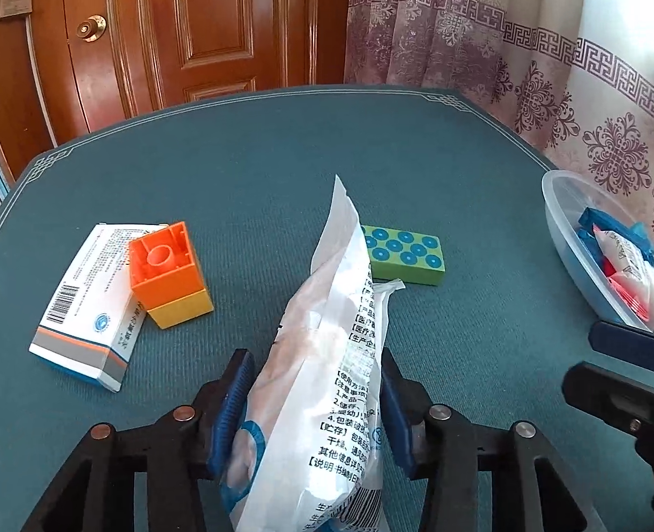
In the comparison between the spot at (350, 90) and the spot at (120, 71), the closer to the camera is the spot at (350, 90).
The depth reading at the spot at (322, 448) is 0.066 meters.
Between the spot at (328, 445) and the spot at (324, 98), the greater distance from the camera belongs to the spot at (324, 98).
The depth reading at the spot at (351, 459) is 0.067 meters.
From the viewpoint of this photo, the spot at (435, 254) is 0.168 meters away.
